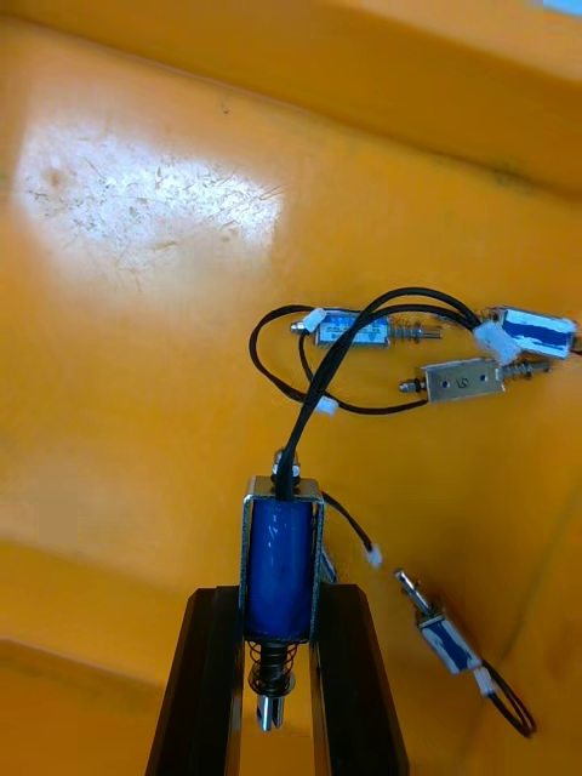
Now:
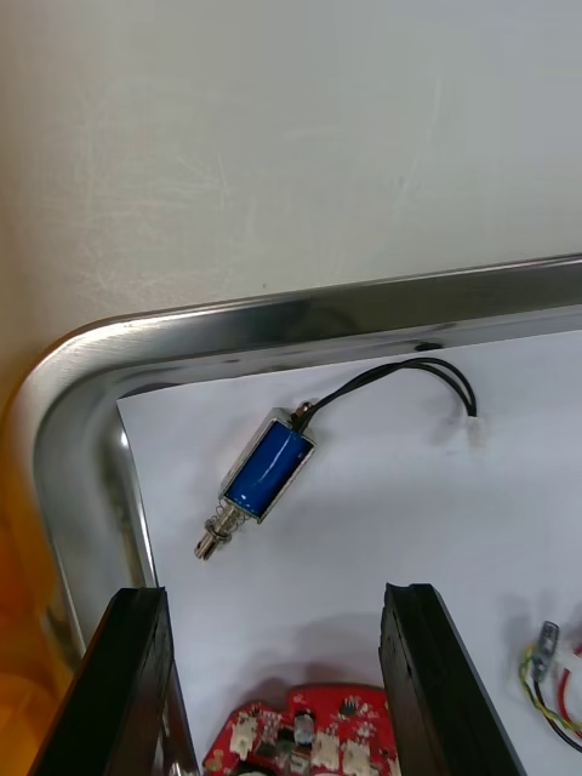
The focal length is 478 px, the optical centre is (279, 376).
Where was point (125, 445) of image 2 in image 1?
out of view
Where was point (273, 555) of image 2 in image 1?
out of view
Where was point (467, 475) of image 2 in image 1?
out of view
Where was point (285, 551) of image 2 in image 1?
out of view
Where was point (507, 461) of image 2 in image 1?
out of view
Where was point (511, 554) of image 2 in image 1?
out of view
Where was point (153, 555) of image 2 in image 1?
out of view
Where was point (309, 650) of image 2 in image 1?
out of view
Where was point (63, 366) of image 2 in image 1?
out of view
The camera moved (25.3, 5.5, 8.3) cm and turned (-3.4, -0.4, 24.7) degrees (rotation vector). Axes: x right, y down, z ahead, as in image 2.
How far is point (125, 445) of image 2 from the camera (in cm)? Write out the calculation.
Match in image 1: out of view, so can't triangulate
Depth ≈ 14.5 cm
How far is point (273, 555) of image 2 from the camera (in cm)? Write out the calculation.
Match in image 1: out of view, so can't triangulate
Depth ≈ 15.6 cm
